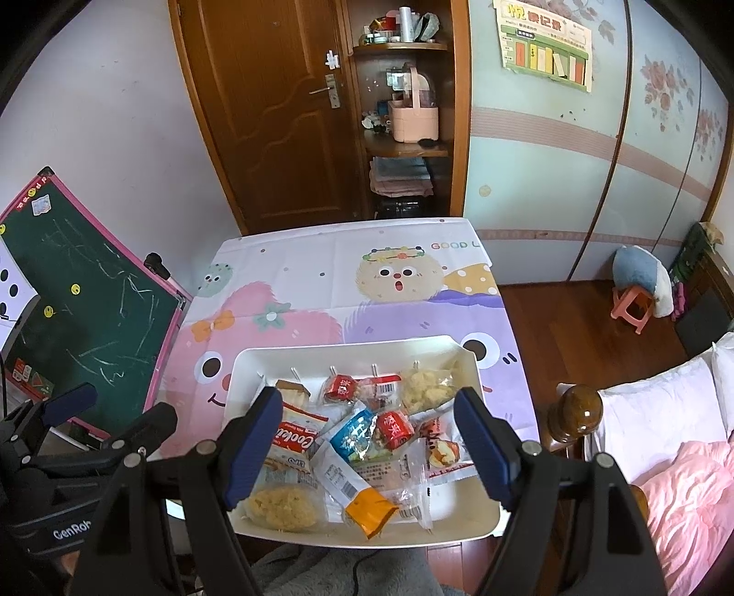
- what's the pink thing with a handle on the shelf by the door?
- a pink basket or bag
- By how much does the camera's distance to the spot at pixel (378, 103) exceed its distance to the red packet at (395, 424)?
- roughly 82.8 cm
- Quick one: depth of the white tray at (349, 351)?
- roughly 35.9 cm
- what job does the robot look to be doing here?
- probably picking or sorting packaged snacks
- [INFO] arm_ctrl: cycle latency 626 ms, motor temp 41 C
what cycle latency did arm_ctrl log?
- It logged a cycle latency of 626 ms.
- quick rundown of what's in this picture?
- Two dark robot arms reach toward a white bin of packaged snacks on a cartoon-print table, in a bedroom with a chalkboard, a wooden door and a bed with pink bedding.
